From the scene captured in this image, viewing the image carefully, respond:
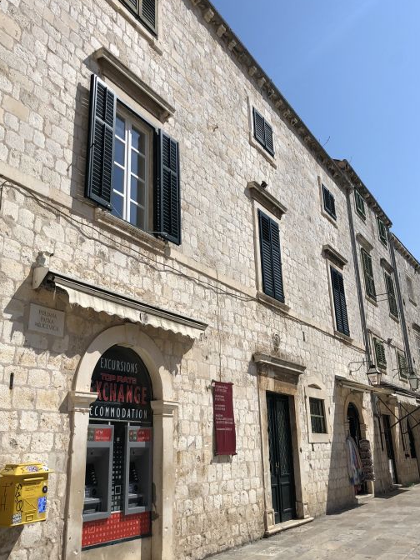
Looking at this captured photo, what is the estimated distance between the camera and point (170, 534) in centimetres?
574

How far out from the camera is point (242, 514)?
7218mm

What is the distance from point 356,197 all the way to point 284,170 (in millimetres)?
6154

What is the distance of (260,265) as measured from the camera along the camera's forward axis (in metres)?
9.25

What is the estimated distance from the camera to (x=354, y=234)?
15.5 meters

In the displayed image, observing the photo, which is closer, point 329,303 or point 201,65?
point 201,65

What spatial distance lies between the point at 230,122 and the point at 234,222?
2146 mm

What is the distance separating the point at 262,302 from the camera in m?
9.08

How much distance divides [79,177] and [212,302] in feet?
9.74

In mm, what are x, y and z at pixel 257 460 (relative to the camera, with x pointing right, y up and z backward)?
(771, -2907, -7895)

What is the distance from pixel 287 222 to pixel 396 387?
22.6 ft

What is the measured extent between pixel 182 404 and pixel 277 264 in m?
4.42

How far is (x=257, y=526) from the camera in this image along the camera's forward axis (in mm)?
7572

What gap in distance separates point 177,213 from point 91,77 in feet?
6.79

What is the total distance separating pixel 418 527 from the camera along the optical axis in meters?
7.95

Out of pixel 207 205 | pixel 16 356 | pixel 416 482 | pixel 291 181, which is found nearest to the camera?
pixel 16 356

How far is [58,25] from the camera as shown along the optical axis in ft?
19.3

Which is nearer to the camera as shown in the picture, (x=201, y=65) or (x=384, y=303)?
(x=201, y=65)

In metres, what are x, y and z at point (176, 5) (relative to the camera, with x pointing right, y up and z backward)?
(-0.58, 4.70, -8.49)

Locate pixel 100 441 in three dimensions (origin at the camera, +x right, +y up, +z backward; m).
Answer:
(-1.19, -1.75, -5.28)

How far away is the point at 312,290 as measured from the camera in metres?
11.6

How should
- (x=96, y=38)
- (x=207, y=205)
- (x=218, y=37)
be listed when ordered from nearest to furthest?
1. (x=96, y=38)
2. (x=207, y=205)
3. (x=218, y=37)

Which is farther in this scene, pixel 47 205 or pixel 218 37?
pixel 218 37
